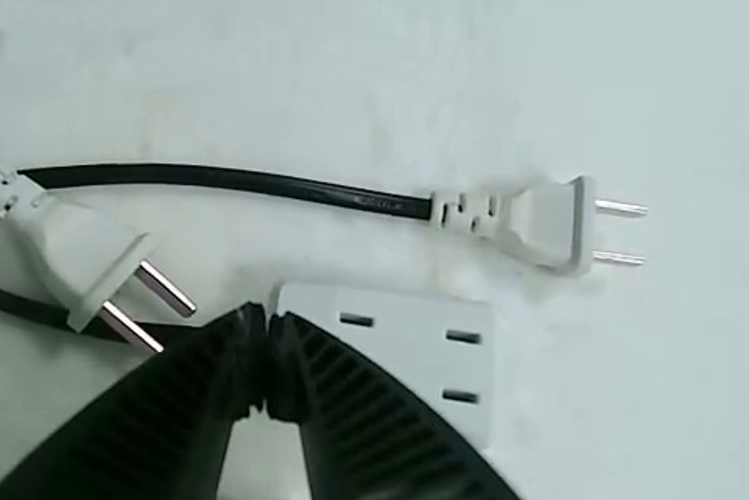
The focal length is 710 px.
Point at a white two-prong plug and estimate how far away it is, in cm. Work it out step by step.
Location: (542, 223)
Edges: (535, 183), (545, 268)
Size in the image = sqrt((545 - 535)^2 + (268 - 183)^2) = 86 px
True size: about 2.1 cm
Distance from the camera = focal length * true size / size in the image = 710 * 2.1 / 86 = 17.3 cm
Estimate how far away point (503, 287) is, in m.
0.176
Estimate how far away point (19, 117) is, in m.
0.164
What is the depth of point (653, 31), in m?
0.204
